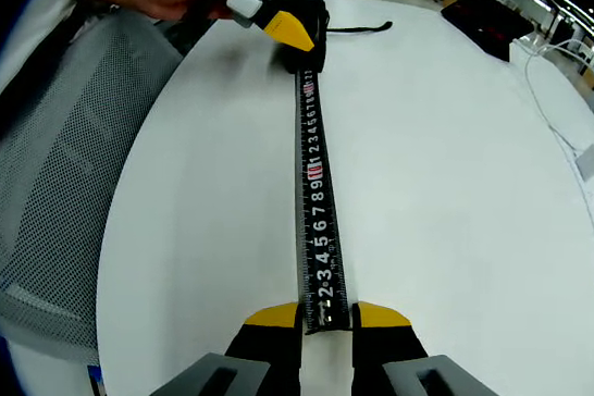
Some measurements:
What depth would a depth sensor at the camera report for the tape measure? 117 mm
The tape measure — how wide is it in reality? 25 mm
